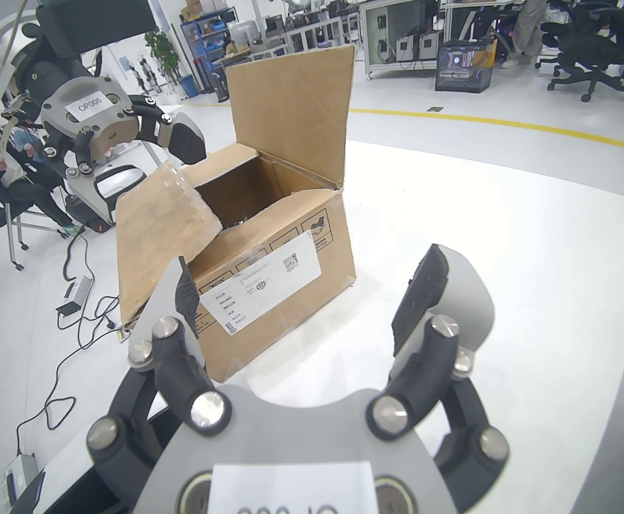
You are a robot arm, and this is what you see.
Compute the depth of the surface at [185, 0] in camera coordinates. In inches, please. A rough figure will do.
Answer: 167in
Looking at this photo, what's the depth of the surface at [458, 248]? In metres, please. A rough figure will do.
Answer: 0.37m
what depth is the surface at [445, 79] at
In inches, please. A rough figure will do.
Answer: 99in
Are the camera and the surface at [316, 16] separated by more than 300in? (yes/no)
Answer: no
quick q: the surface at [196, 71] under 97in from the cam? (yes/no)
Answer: no
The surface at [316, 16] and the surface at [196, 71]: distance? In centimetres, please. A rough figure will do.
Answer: 296cm
